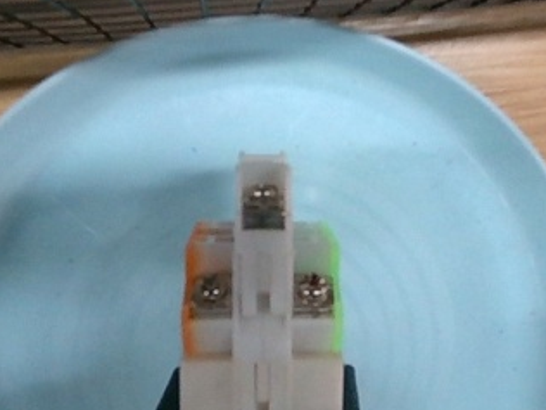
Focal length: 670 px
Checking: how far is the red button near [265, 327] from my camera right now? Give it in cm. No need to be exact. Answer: 12 centimeters
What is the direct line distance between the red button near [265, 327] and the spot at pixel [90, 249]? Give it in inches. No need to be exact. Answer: 3 inches
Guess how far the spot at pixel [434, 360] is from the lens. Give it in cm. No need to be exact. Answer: 20 centimeters
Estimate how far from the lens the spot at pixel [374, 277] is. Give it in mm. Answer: 192 millimeters
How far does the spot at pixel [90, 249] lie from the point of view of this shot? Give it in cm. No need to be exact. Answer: 18 centimeters
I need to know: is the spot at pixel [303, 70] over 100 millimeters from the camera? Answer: yes
